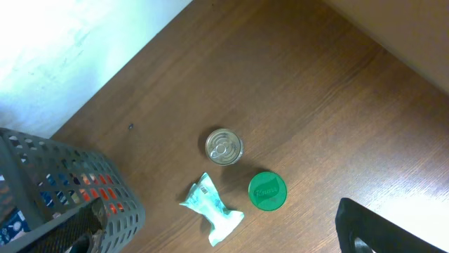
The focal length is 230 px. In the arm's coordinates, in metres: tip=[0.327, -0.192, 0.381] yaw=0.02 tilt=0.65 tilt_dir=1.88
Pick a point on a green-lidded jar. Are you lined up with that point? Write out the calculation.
Green-lidded jar: at (267, 189)
Going straight down, the gripper lands at: (260, 179)
Offset right in the picture ≈ 0.011 m
Offset up in the picture ≈ -0.016 m
Picture right, in the arm's axes = (cos(yaw), sin(yaw)) = (cos(0.02), sin(0.02)) = (1.000, 0.020)
Picture up, in the arm's axes = (-sin(yaw), cos(yaw)) = (-0.020, 1.000)
Move = offset right × picture right + offset up × picture up = 0.011 × (1.000, 0.020) + (-0.016) × (-0.020, 1.000) = (0.011, -0.016) m
Goal = tip + move = (0.327, -0.192) + (0.011, -0.016) = (0.338, -0.208) m
Length of the move = √(0.011² + (-0.016)²) = 0.019 m
Lined up (within 0.02 m)? 0.019 < 0.02, so yes
